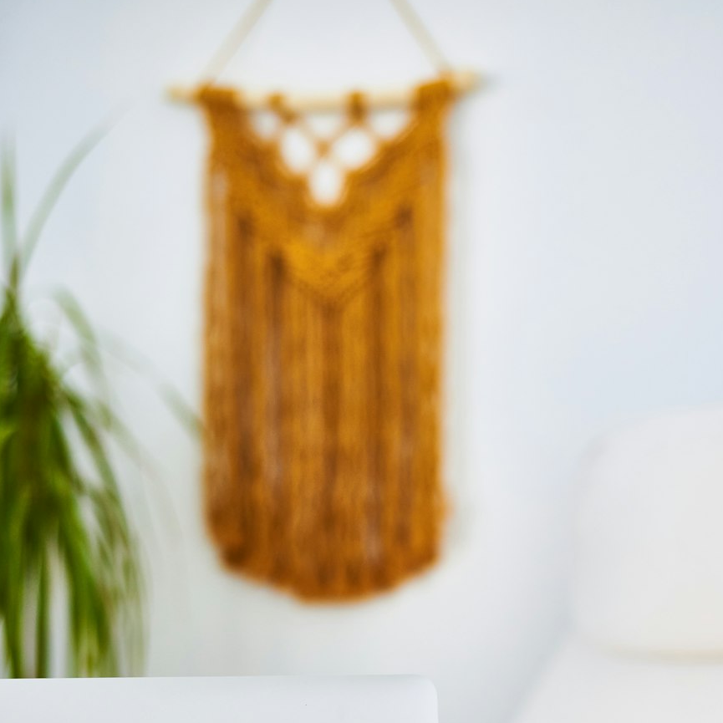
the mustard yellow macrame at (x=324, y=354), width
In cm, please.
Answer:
That'd be about 29 cm.
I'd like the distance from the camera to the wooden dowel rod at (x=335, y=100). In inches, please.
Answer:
Around 87 in.
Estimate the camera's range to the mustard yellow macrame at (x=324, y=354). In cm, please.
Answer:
223 cm from the camera.
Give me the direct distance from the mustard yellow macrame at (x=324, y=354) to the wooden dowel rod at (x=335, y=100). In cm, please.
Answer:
Around 32 cm, point to point.
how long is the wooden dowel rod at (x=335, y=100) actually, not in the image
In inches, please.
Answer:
My estimate is 15 in.
